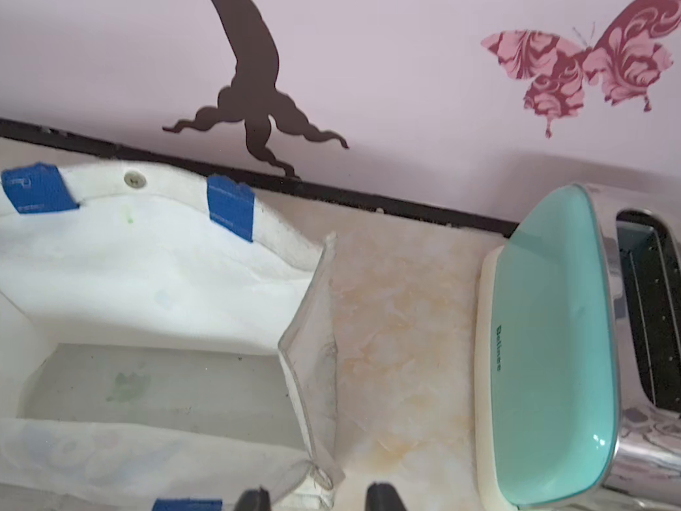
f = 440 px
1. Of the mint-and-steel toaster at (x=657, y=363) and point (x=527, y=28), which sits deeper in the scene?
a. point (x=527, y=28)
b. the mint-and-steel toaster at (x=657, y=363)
a.
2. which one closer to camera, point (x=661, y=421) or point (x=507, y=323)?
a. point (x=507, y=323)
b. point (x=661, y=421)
b.
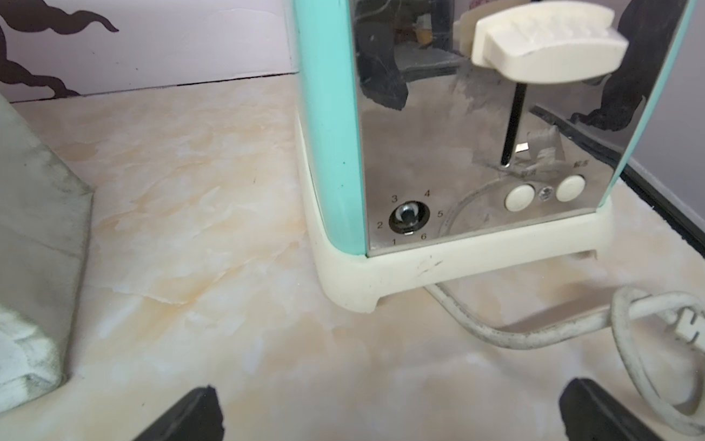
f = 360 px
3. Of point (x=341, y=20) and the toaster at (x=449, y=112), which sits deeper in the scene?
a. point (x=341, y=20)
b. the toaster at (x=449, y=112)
b.
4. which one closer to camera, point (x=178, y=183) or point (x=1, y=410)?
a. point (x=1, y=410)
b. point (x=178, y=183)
a.
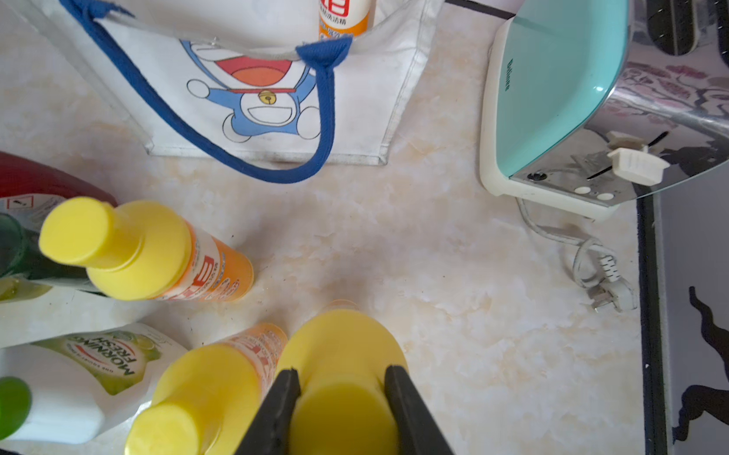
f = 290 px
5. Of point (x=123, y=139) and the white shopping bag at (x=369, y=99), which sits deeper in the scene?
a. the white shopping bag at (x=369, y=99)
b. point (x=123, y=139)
b.
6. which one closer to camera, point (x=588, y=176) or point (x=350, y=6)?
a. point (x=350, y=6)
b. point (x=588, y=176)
a.
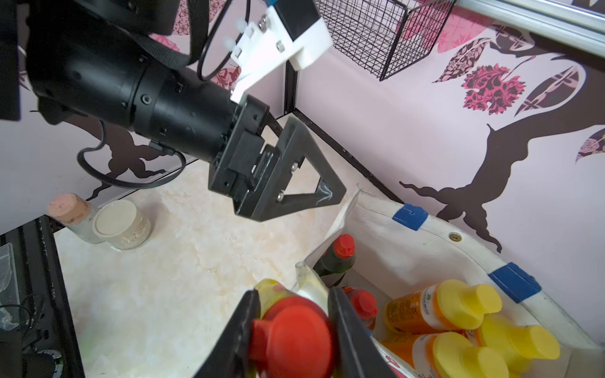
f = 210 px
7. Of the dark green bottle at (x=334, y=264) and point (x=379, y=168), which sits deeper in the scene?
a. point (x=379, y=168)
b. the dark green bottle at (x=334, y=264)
a.
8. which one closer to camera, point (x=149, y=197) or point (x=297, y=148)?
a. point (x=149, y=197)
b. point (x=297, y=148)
b.
